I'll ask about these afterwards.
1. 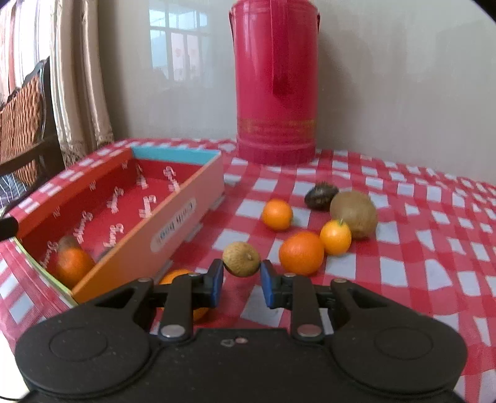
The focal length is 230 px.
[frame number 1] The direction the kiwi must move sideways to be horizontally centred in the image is left.
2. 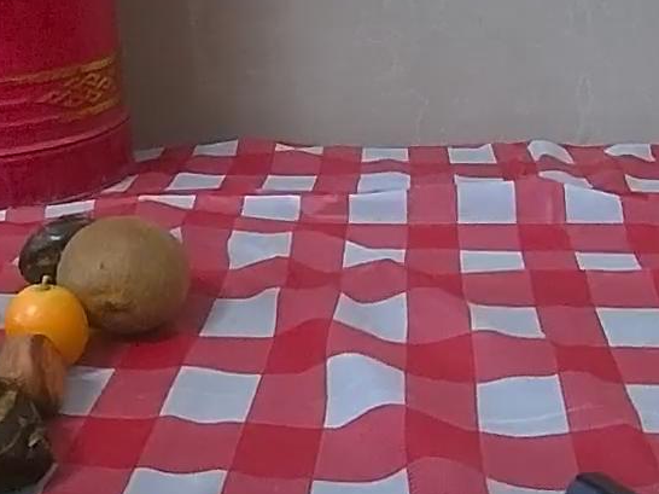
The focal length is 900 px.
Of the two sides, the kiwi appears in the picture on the left.
